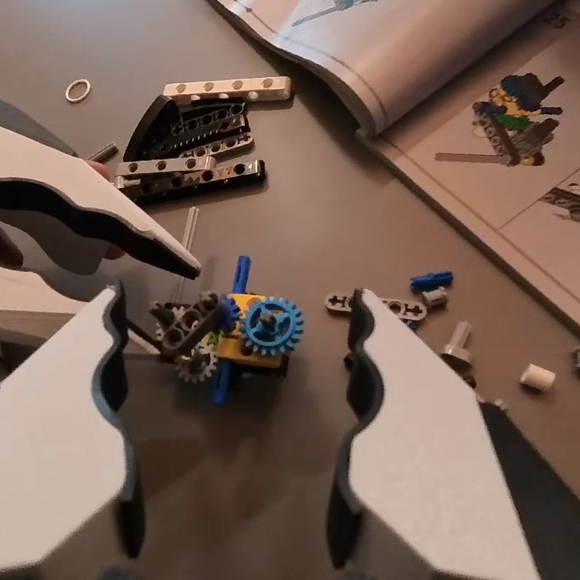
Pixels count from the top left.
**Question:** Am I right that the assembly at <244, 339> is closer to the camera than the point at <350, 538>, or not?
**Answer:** nope

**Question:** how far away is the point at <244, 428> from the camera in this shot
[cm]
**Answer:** The point at <244, 428> sits about 18.5 centimeters away.

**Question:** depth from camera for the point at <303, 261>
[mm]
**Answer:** Its depth is about 211 millimeters.

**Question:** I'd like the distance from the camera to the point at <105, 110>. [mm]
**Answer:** About 271 millimeters.

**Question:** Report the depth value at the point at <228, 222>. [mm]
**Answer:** About 226 millimeters from the camera.

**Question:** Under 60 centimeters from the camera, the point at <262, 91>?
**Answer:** yep

